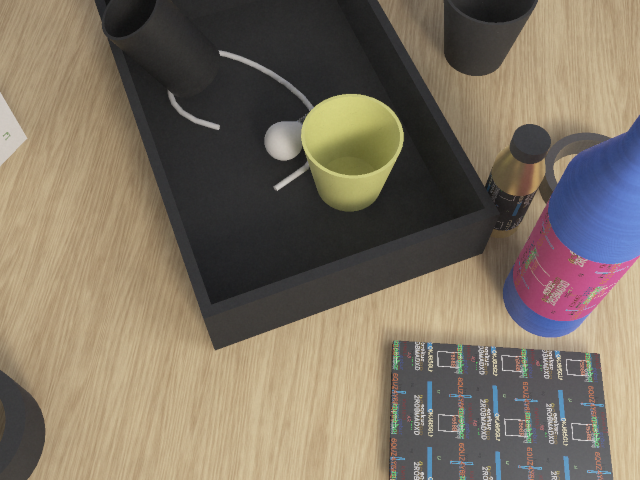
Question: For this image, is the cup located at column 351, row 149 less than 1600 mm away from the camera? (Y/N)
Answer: Y

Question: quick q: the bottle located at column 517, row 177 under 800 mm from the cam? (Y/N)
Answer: Y

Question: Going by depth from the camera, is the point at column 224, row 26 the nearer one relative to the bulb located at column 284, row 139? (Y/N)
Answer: N

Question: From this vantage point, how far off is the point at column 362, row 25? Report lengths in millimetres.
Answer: Somewhere near 783 mm.

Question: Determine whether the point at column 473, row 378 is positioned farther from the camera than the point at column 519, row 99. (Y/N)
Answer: N

